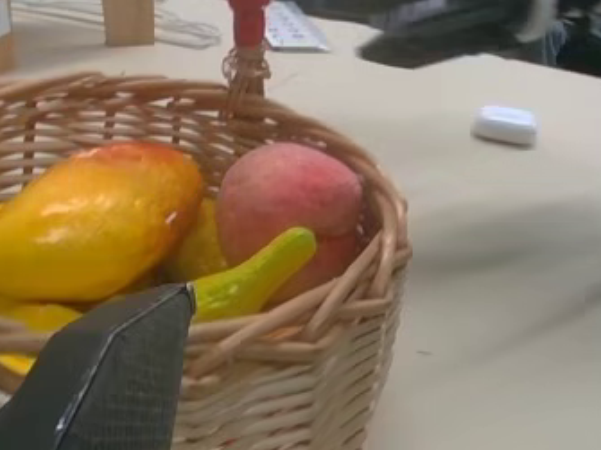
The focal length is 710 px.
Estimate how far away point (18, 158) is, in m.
0.314
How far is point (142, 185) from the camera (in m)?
0.278
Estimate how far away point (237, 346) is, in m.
0.181
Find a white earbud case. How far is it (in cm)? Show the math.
Location: (508, 122)
Edge pixels: (473, 121), (537, 130)
Size in the image = sqrt((537 - 473)^2 + (130 - 121)^2) = 65 px
Physical size ≈ 5.3 cm
Distance from the camera = focal length * physical size / size in the image = 710 * 5.3 / 65 = 57.9 cm
